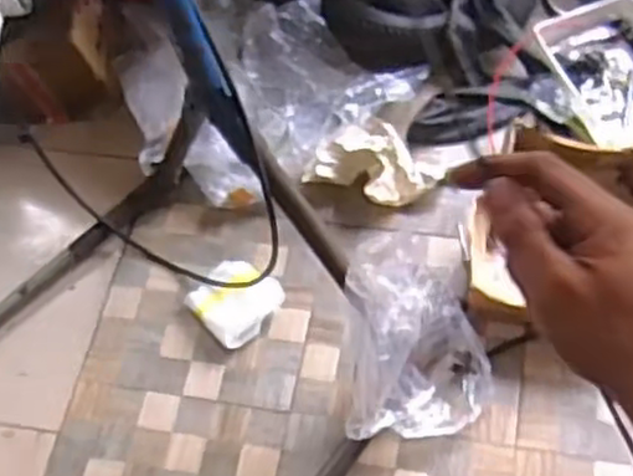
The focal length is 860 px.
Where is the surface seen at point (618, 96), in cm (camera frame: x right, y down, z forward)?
(63.2, -29.6, 176.9)

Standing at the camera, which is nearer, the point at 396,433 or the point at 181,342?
the point at 396,433

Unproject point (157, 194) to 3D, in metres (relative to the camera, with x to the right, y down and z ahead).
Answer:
(-0.323, -0.088, 1.762)

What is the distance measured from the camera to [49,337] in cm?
163.6

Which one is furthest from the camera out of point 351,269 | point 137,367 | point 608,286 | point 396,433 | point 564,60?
point 564,60

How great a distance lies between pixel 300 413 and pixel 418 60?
0.802 m

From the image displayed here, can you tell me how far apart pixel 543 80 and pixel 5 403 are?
1.216 m

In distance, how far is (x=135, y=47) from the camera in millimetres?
1868

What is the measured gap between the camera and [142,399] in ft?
5.120

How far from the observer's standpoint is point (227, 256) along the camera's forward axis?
65.52 inches

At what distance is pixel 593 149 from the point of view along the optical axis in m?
1.656

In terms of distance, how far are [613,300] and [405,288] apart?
99.8 centimetres

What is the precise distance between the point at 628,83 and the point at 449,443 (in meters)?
0.858

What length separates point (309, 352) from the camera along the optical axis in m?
1.566

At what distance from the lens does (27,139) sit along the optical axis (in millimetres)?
1592

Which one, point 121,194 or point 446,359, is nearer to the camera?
point 446,359

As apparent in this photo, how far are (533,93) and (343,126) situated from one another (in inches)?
16.02

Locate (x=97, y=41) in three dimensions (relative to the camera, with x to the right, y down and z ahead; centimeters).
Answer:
(-46.2, -41.5, 184.6)

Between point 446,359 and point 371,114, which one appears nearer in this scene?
point 446,359

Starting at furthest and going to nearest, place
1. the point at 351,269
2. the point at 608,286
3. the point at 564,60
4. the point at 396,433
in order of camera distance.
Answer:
the point at 564,60 > the point at 396,433 > the point at 351,269 > the point at 608,286

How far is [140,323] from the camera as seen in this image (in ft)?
5.337

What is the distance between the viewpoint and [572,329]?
39.9 centimetres

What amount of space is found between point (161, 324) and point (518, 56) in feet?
2.977
